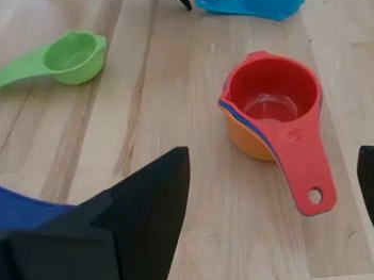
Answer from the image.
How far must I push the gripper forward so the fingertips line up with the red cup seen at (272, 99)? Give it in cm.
20.6 cm
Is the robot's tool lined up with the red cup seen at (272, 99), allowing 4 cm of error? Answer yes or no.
No
